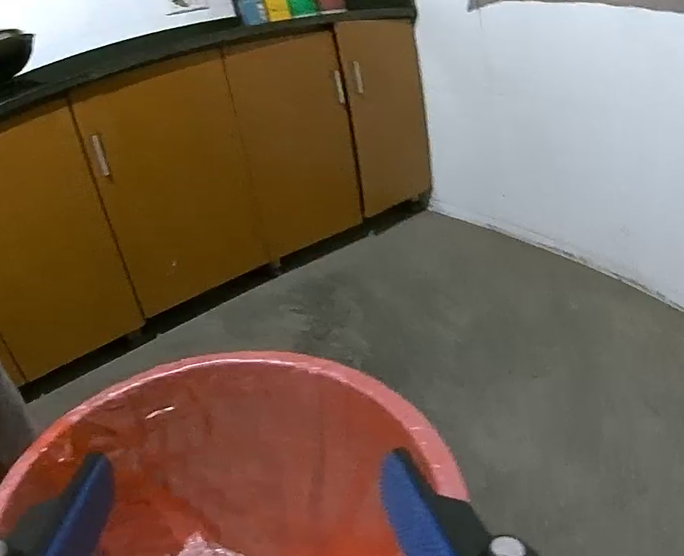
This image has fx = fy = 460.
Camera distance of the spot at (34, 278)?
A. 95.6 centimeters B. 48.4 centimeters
A
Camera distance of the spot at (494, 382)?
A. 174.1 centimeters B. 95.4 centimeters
B
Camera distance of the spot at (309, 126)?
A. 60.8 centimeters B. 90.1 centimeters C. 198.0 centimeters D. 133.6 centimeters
D
